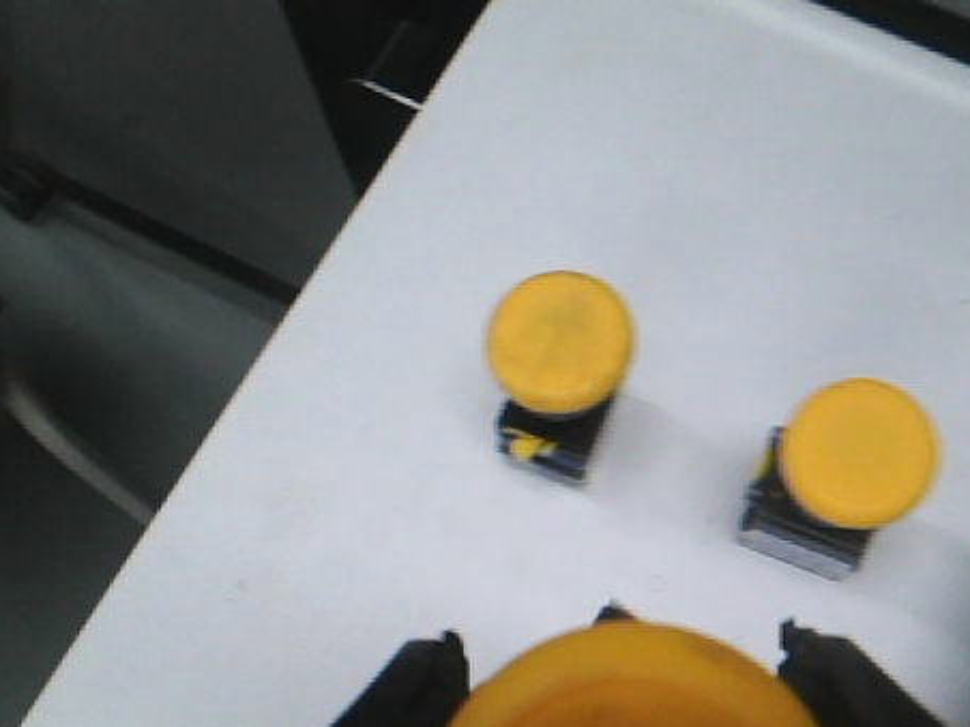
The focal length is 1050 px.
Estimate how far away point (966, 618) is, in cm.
31.9
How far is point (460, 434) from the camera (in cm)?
33.3
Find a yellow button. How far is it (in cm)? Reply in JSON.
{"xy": [561, 333], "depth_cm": 26.2}
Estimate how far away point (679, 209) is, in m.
0.36
